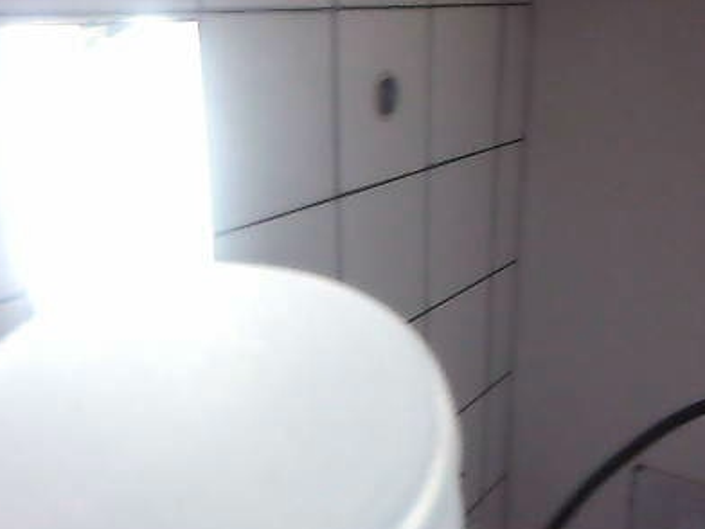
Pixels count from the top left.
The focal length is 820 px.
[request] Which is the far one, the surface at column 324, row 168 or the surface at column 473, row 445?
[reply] the surface at column 473, row 445
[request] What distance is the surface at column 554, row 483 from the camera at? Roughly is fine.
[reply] 12 ft
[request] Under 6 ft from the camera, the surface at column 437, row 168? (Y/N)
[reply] N
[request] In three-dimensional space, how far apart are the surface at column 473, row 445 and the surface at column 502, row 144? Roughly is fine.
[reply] 4 ft
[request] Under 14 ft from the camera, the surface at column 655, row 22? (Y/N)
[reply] Y
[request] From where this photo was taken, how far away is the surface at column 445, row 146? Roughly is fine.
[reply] 9 ft
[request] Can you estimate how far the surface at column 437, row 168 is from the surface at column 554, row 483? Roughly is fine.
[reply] 5 ft
